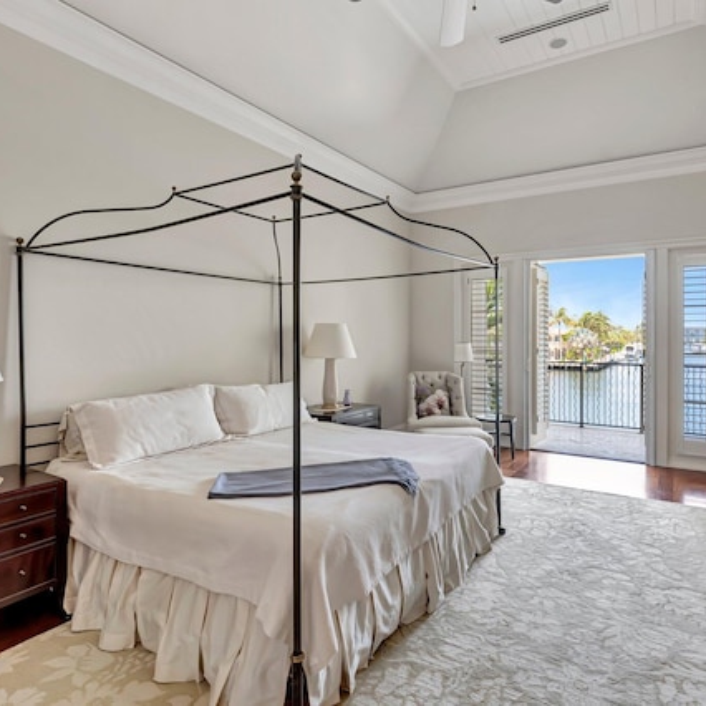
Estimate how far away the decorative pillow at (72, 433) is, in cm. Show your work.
Opposite edges: (71, 406), (72, 458)
Physical span ~ 29.7 cm
Span in pixels = sqrt((72 - 71)**2 + (458 - 406)**2) = 52 px
Focal length ~ 510 px
Distance from the camera = focal length * physical span / span in pixels = 510 * 29.7 / 52 = 291.3 cm
